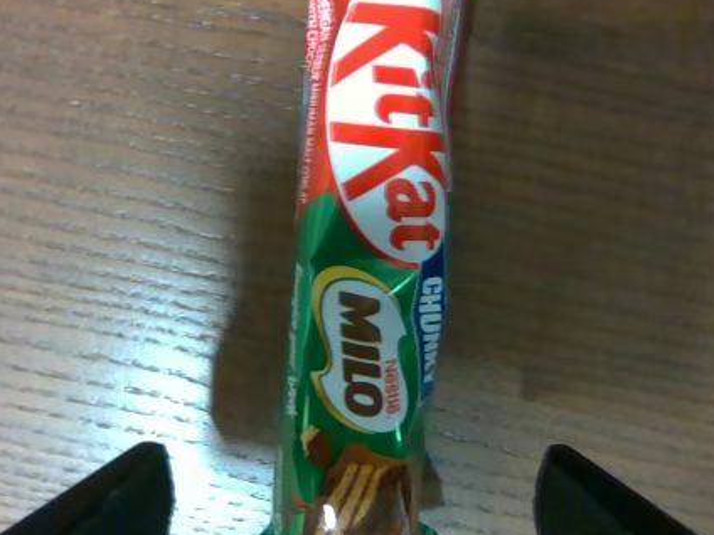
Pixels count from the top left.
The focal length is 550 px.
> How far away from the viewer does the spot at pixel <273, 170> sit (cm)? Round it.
11 cm
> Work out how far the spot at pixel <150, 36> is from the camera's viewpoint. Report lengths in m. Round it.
0.10 m
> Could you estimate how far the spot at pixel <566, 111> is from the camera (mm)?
103 mm
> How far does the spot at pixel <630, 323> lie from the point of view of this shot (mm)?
109 mm
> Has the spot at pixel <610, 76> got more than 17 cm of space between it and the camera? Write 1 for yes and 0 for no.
0
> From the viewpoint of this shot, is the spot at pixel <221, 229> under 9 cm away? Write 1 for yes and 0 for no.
0
